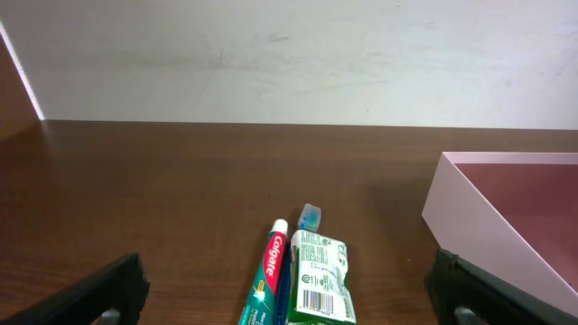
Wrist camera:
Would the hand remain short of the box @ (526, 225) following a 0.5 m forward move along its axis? No.
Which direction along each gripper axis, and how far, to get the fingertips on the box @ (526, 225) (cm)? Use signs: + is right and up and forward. [+29.3, -15.4, +21.8]
